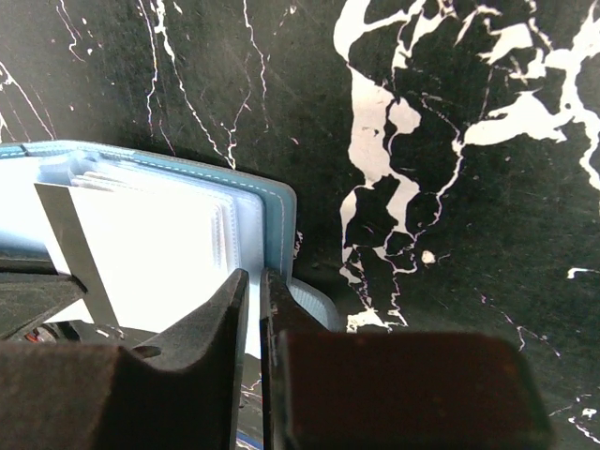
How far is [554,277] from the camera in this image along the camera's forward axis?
4.27 inches

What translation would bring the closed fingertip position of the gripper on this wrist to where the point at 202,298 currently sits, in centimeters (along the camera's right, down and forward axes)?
(-2.3, 1.2, 2.0)

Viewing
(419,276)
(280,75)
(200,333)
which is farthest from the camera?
(419,276)

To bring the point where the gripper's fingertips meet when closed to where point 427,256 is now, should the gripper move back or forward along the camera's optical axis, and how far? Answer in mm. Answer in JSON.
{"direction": "back", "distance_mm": 27}

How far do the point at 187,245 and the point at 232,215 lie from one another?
27 mm

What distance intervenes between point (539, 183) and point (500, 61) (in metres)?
0.030

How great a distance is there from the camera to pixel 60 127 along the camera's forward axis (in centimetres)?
15.6

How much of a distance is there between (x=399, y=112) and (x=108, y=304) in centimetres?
15.0

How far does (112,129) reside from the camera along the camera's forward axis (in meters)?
0.144

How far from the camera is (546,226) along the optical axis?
3.99 inches

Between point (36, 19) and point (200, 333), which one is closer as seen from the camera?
point (200, 333)

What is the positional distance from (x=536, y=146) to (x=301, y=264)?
81 millimetres

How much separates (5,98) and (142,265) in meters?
0.091

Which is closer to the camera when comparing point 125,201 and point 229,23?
point 229,23

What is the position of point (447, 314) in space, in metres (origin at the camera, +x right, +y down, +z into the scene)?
(0.047, 0.028, 0.132)

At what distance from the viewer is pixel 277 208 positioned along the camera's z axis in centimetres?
13.0

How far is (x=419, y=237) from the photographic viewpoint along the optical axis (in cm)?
11.8

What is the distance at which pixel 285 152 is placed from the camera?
0.119 m

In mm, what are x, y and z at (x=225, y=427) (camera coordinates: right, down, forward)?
(-18, 50, 99)

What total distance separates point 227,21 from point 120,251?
97mm

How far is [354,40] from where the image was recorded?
0.093 m

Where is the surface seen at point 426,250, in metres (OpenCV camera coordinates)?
(0.036, 0.008, 0.120)

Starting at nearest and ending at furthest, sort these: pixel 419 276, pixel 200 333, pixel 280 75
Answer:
pixel 200 333, pixel 280 75, pixel 419 276

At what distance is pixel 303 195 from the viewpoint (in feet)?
0.415

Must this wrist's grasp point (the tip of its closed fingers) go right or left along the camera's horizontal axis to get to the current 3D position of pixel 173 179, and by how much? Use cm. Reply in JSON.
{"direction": "left", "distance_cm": 2.5}

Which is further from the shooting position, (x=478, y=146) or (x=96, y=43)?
(x=96, y=43)

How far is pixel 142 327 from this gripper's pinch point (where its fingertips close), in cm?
7.6
